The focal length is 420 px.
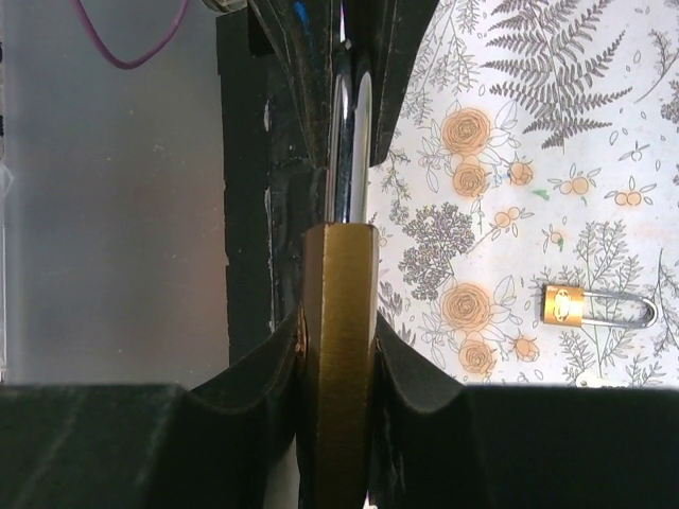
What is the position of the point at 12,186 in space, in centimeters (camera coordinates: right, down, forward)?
(-46.0, -10.3, 57.8)

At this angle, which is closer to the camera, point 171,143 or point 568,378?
point 568,378

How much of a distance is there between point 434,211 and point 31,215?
1.779 feet

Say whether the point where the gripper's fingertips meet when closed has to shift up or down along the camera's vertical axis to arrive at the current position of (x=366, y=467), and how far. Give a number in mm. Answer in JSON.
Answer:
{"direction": "down", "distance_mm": 22}

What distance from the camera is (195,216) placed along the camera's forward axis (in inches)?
17.86

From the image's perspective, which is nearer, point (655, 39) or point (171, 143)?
point (655, 39)

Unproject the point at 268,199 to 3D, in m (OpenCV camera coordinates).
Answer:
(-0.071, -0.059, 0.418)

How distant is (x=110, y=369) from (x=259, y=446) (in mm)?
521

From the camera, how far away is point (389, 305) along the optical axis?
1.218ft

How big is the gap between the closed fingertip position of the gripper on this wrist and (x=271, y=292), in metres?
0.275

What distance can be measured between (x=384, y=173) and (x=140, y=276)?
0.310 m

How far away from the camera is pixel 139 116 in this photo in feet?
1.601

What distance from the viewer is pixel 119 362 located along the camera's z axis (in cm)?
49.6

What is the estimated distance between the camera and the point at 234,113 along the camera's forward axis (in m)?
0.435

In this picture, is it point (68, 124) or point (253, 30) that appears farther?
point (68, 124)

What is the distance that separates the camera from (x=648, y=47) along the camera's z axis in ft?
0.988

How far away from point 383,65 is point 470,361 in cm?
29.7

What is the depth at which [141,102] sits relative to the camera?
19.19 inches

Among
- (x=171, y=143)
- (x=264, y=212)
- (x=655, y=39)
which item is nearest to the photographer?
(x=655, y=39)

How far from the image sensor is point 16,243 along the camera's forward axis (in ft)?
1.883

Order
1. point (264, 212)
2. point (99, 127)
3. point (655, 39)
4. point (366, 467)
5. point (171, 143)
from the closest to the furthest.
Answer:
point (366, 467) < point (655, 39) < point (264, 212) < point (171, 143) < point (99, 127)

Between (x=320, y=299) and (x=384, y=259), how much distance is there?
0.973ft

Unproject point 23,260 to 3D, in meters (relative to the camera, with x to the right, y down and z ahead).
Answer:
(-0.435, 0.002, 0.568)

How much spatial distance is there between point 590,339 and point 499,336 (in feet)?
0.214

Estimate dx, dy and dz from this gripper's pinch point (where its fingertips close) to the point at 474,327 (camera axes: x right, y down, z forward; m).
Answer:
(0.113, 0.037, 0.195)

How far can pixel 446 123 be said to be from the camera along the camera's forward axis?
35.5 cm

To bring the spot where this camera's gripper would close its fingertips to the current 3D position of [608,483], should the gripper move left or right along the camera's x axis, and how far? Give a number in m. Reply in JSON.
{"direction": "right", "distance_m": 0.021}
